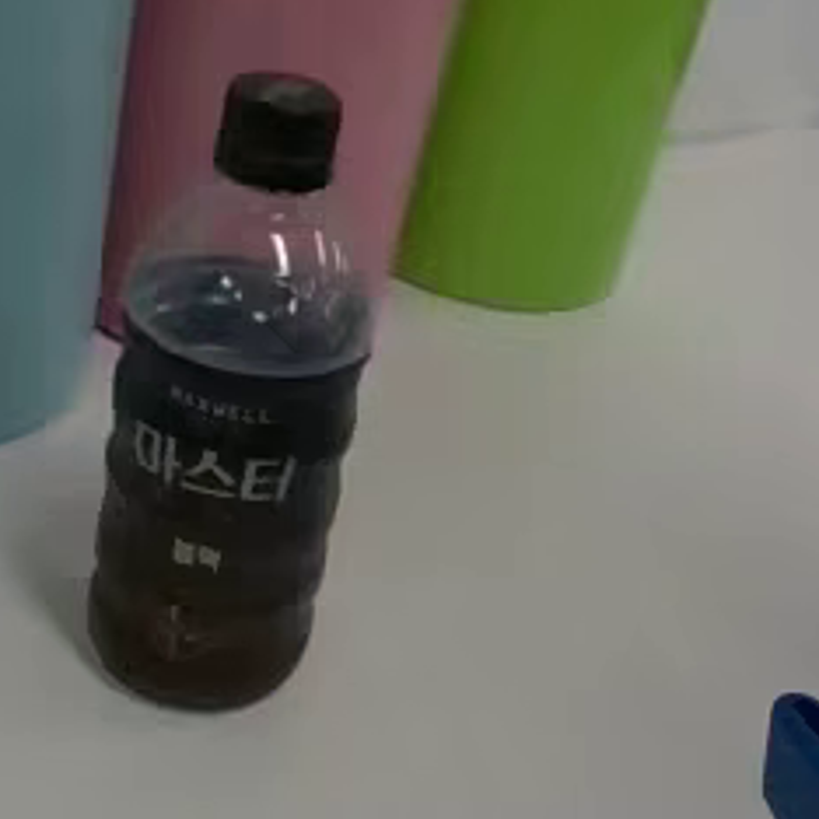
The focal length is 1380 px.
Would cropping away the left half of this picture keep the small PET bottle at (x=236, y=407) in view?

no

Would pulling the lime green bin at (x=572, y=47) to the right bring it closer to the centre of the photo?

no

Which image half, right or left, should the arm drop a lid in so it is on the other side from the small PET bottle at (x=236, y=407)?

right

